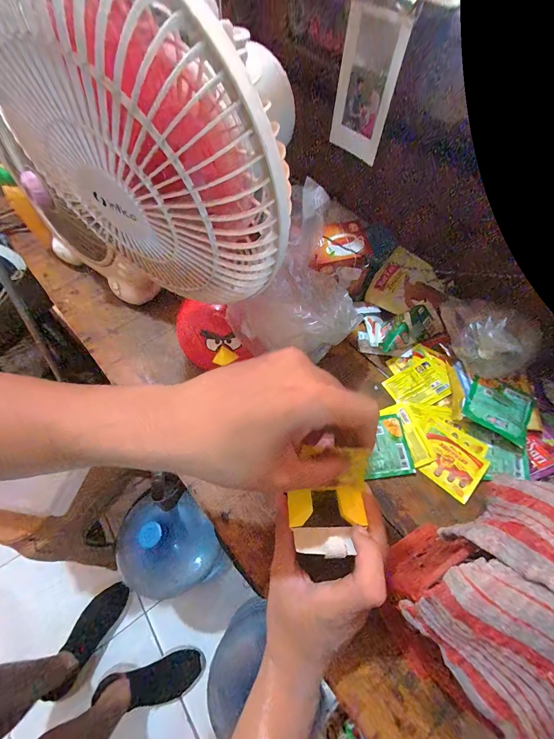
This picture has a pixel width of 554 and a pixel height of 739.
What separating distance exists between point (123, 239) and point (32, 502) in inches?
23.47

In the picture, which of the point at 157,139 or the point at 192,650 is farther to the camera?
the point at 192,650

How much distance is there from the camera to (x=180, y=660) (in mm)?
872

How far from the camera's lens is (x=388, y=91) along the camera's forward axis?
0.252 metres

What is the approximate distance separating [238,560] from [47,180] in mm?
367

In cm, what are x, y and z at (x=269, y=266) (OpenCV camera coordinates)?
(-0.4, -7.3, 22.2)

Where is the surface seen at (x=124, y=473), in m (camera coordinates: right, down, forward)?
(-0.348, 0.244, 0.702)

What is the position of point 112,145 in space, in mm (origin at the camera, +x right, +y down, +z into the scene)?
(-87, -120, 174)

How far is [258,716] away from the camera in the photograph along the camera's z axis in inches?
8.42

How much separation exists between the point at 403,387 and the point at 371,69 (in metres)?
0.318

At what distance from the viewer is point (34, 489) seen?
0.587 meters

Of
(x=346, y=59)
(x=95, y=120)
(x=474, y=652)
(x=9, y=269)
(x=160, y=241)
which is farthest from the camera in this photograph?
(x=9, y=269)

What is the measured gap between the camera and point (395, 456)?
34.0 cm

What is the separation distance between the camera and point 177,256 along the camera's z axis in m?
0.228

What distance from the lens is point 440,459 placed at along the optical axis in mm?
340

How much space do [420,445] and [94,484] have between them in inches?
26.58

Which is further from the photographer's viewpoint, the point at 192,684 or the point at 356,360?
the point at 192,684

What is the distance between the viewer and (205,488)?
1.100 feet

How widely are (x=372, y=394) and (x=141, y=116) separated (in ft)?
1.131

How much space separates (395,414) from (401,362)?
0.086m

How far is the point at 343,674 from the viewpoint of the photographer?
0.248m

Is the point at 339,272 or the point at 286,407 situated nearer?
the point at 286,407

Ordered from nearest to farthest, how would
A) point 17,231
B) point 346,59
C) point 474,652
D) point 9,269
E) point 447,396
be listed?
1. point 474,652
2. point 346,59
3. point 447,396
4. point 17,231
5. point 9,269
